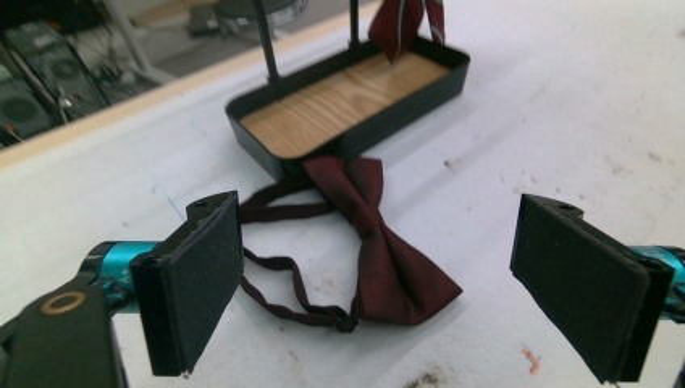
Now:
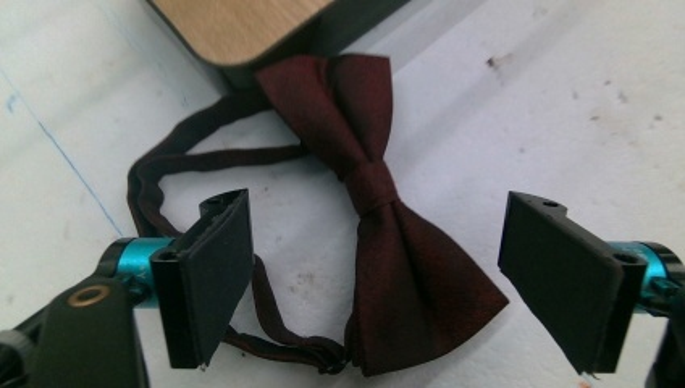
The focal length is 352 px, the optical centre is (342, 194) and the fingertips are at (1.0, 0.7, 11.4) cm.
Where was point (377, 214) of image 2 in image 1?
[371, 232]
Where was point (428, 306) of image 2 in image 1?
[407, 290]
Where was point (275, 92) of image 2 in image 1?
[313, 171]
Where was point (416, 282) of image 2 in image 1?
[397, 274]
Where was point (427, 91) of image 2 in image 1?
[406, 179]
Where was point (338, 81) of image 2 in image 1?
[350, 169]
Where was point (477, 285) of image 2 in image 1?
[438, 277]
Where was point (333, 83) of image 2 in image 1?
[347, 170]
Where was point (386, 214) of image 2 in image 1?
[378, 233]
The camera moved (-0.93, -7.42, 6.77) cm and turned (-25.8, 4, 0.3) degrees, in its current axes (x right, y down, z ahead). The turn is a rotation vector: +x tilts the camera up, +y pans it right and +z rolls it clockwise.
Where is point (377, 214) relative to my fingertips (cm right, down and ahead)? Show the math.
Same point in image 1: (371, 232)
Lens distortion: small
With the camera's turn undone = (371, 232) rotated by (25.8, -4, -0.3) degrees = (347, 68)
Shift in y = 68 - 214 = -146 px
Pixels from centre = 68 - 194 = -126 px
Depth = (focal length · move down - pixels from centre · move ahead) / shift = (352 · (-7.42) - (-126) · 6.77) / (-146) = (-2611.84 - (-853.02)) / (-146) = -1758.82 / (-146) = 12.0 cm
Right of the camera = (x - centre x) · depth / focal length = (377 - 342) · 12.0 / 352 = 1.2 cm
Down from the camera = (y - centre y) · depth / focal length = (214 - 194) · 12.0 / 352 = 0.7 cm
From the fingertips = (right, down, depth) - fingertips = (1.2, 0.7, 12.0) - (1.0, 0.7, 11.4) = (0.2, 0.0, 0.6) cm
Is that point where the fingertips would close? maybe
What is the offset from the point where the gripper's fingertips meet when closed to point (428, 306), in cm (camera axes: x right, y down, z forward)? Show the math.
Same point in image 1: (407, 290)
Lens distortion: small
With the camera's turn undone = (407, 290) rotated by (25.8, -4, -0.3) degrees = (381, 128)
Shift in y = 128 - 306 = -178 px
Pixels from centre = 128 - 194 = -66 px
Depth = (focal length · move down - pixels from centre · move ahead) / shift = (352 · (-7.42) - (-66) · 6.77) / (-178) = (-2611.84 - (-446.82)) / (-178) = -2165.02 / (-178) = 12.2 cm
Right of the camera = (x - centre x) · depth / focal length = (428 - 342) · 12.2 / 352 = 3.0 cm
Down from the camera = (y - centre y) · depth / focal length = (306 - 194) · 12.2 / 352 = 3.9 cm
From the fingertips = (right, down, depth) - fingertips = (3.0, 3.9, 12.2) - (1.0, 0.7, 11.4) = (2.0, 3.2, 0.8) cm
Is that point where the fingertips would close? no
